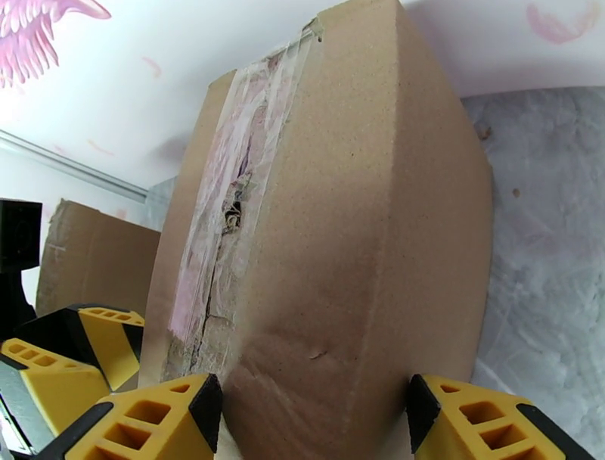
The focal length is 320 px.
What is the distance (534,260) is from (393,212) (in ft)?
0.533

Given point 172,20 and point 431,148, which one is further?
point 172,20

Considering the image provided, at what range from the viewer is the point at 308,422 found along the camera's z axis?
0.068 meters

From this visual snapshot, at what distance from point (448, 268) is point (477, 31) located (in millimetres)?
177

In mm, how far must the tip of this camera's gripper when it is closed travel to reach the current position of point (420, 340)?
35

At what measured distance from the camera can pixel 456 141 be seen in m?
0.124

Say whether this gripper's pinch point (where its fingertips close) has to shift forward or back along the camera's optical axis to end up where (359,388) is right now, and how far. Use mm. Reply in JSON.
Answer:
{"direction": "back", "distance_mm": 23}

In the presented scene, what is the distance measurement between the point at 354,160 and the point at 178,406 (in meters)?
0.079

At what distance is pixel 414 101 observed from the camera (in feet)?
0.294

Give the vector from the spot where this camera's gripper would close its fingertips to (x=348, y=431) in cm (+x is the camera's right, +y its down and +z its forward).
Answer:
(0.6, -0.2, -2.6)

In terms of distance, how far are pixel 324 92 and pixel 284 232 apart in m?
0.048

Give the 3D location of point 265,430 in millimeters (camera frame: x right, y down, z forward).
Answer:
(-13, 55, 75)

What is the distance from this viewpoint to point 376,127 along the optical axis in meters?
0.082

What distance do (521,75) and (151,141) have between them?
510 millimetres

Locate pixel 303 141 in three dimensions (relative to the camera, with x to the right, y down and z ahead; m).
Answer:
(-0.003, -0.028, 0.097)

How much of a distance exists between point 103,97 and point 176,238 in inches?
13.81

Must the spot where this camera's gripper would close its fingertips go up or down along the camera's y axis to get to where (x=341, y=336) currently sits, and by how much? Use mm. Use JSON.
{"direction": "up", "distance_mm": 25}

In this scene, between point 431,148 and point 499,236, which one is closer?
point 431,148

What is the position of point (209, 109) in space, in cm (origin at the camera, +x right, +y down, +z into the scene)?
(-5.5, -6.6, 15.7)

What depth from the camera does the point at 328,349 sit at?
7.2cm

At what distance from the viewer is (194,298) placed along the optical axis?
0.371ft

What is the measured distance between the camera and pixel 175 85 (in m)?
0.303

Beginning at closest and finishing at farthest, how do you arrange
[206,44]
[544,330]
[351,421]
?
1. [351,421]
2. [544,330]
3. [206,44]

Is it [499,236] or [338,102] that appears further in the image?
[499,236]

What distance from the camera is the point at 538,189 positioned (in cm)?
18.0

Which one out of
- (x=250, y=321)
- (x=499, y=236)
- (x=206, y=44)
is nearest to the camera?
(x=250, y=321)

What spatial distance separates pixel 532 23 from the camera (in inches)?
5.28
